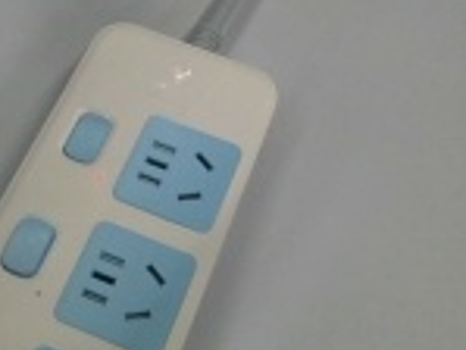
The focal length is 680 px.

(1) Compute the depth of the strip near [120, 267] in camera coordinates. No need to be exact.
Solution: 0.21 m.
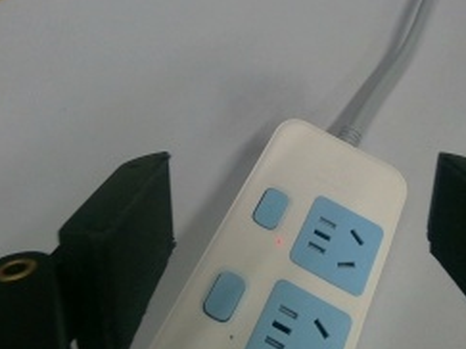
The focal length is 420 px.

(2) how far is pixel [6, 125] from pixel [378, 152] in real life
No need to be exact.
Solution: 0.20 m.
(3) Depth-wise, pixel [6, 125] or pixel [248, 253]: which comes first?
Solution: Pixel [248, 253].
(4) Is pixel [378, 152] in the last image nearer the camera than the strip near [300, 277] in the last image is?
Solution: No.
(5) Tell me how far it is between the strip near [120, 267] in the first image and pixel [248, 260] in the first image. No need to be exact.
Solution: 0.06 m.
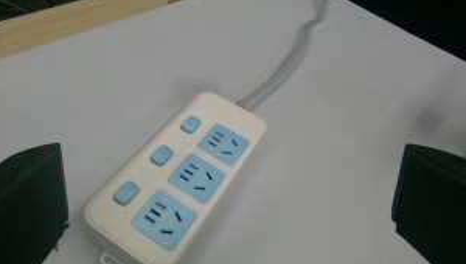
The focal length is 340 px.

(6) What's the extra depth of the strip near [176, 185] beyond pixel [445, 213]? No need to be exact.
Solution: 0.17 m.
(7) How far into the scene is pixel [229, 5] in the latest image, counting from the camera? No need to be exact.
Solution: 0.49 m.
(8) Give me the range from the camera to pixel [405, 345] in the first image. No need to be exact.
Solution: 0.24 m.
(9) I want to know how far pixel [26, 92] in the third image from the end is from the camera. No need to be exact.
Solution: 0.26 m.
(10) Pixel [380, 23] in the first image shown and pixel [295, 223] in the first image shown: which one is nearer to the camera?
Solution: Pixel [295, 223] in the first image shown.
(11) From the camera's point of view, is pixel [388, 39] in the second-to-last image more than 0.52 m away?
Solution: No.
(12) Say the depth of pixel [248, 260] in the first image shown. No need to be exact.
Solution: 0.25 m.
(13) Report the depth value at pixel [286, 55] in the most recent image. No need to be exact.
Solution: 0.44 m.
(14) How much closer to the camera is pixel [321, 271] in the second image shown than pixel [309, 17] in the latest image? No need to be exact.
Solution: 0.35 m.
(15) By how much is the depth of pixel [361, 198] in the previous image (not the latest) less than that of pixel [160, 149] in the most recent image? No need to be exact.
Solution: 0.07 m.
